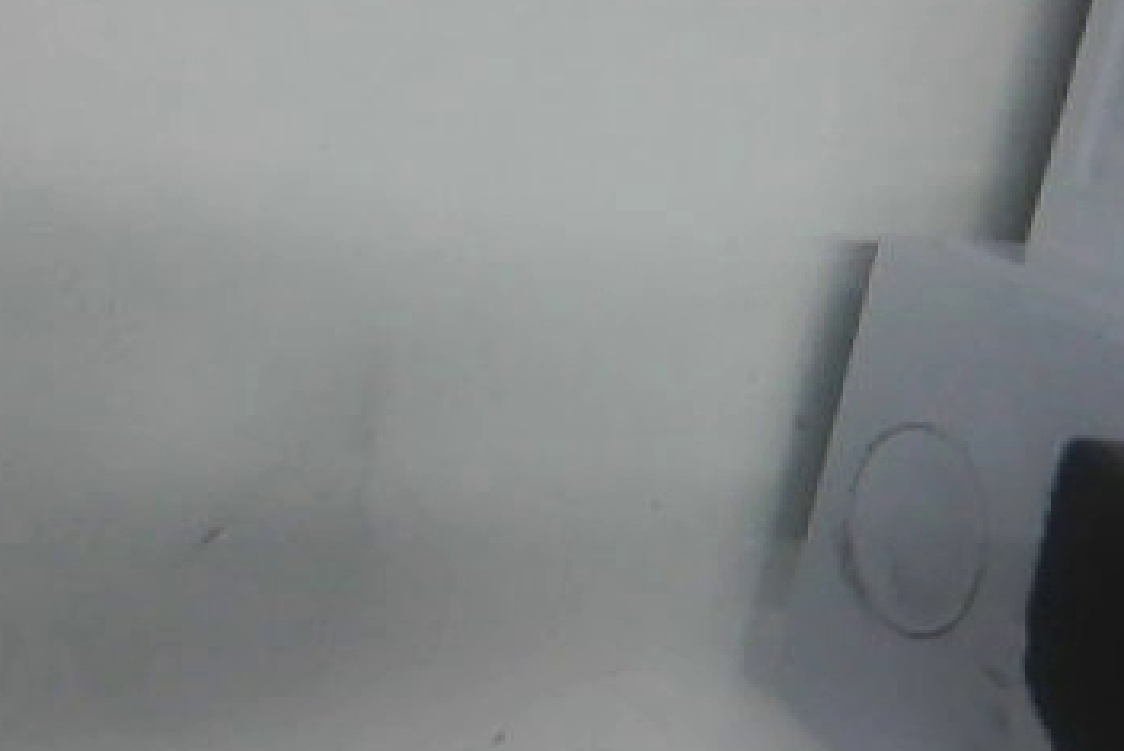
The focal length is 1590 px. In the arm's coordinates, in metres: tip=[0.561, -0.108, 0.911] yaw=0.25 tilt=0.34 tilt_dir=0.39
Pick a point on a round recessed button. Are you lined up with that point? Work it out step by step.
Round recessed button: pixel (914, 516)
Where the gripper would land: (119, 46)
Gap right in the image ≈ 0.127 m
Gap up in the image ≈ -0.081 m
Image right, in the arm's axes = (cos(yaw), sin(yaw)) = (cos(0.25), sin(0.25)) = (0.969, 0.247)
Image up, in the arm's axes = (-sin(yaw), cos(yaw)) = (-0.247, 0.969)
Move = gap right × image right + gap up × image up = 0.127 × (0.969, 0.247) + (-0.081) × (-0.247, 0.969) = (0.143, -0.047) m
Goal = tip + move = (0.561, -0.108) + (0.143, -0.047) = (0.704, -0.155) m
Distance to move = √(0.143² + (-0.047)²) = 0.151 m
Lined up (within 0.02 m)? 0.151 ≥ 0.02, so no
